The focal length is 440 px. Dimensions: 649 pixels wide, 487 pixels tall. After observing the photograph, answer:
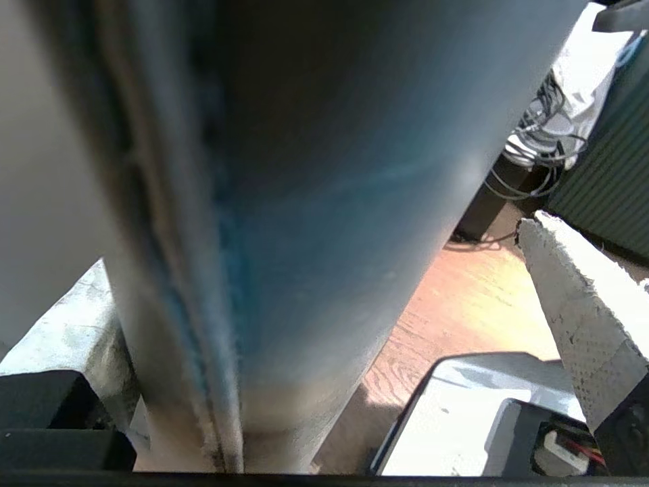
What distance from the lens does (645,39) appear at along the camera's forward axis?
830 mm

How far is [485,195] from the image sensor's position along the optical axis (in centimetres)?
90.5

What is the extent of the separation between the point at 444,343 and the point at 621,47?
666 millimetres

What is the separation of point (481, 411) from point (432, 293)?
42.9 cm

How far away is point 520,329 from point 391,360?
0.326 metres

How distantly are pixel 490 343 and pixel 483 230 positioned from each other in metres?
0.257

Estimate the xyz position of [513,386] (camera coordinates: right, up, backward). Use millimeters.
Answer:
(253, -192, -589)

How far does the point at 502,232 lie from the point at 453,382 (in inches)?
24.53

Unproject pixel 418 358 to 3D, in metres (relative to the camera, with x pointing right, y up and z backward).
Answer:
(0.187, -0.228, -0.872)

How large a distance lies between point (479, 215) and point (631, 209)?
1.094 feet

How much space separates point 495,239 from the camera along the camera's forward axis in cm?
110.4

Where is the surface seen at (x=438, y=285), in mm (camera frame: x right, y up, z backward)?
(256, -96, -993)

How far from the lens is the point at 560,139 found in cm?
87.7

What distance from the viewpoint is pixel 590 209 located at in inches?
39.50

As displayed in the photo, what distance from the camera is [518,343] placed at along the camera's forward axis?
0.946 meters

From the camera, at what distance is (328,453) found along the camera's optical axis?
0.723 m

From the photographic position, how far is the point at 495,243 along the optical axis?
111.1cm

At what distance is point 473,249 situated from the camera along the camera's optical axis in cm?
108.0
